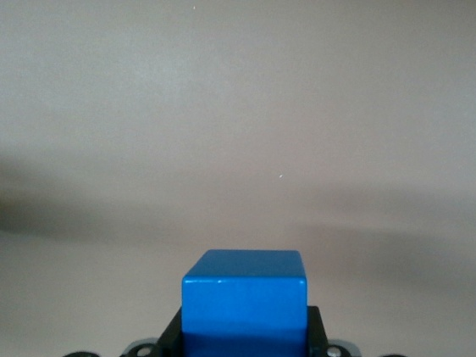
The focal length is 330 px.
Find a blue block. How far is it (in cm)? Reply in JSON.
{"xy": [243, 296], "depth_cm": 13.0}
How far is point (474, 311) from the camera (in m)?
0.42
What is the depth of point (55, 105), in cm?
40.2
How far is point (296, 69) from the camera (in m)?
0.37
